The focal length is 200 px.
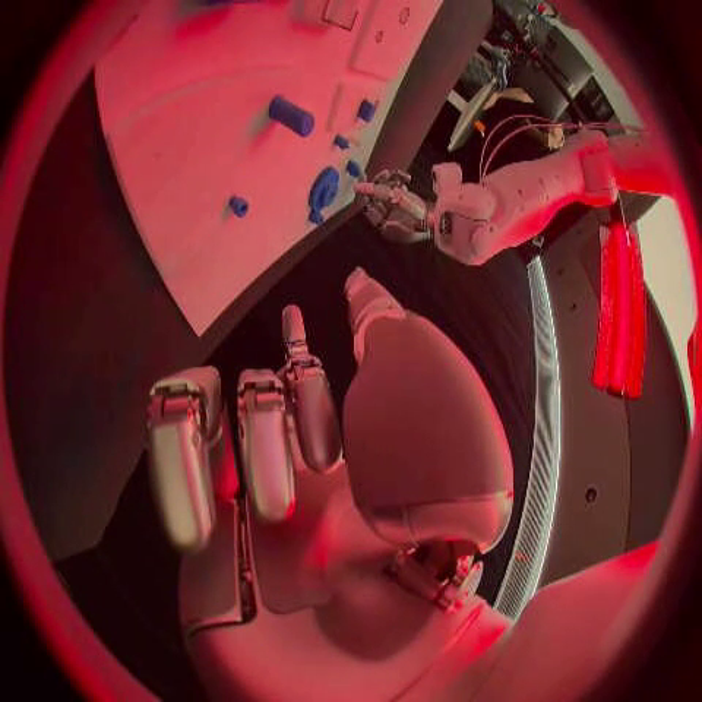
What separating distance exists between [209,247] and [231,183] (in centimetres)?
5.4

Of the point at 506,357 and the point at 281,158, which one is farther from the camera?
the point at 506,357

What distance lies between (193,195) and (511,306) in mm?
1946

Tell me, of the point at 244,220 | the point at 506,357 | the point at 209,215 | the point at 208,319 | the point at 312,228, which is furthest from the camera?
the point at 506,357

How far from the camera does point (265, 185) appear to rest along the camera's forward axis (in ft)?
0.540

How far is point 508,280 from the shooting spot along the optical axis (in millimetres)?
1432

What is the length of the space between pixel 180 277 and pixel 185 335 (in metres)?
0.094

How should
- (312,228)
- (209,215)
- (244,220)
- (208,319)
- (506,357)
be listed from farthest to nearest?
1. (506,357)
2. (312,228)
3. (208,319)
4. (244,220)
5. (209,215)

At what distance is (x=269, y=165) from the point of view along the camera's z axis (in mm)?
150

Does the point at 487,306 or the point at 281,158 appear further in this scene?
the point at 487,306

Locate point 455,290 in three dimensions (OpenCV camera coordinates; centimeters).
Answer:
(69.3, -30.3, 111.9)

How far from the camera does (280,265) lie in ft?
1.069

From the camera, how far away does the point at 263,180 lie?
0.518 feet

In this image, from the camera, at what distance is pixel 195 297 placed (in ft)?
0.571

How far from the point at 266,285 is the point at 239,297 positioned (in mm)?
68

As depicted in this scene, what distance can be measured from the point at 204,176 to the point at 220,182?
18mm

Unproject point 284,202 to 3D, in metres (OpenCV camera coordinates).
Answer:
(-0.080, -0.151, 0.218)

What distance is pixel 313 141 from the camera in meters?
0.181

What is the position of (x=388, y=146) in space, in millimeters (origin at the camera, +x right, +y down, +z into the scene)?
(98, -381, 362)

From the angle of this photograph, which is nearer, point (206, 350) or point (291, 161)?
point (291, 161)

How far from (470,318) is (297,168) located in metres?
1.229

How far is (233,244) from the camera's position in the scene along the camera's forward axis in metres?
0.181

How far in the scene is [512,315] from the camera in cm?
128.0
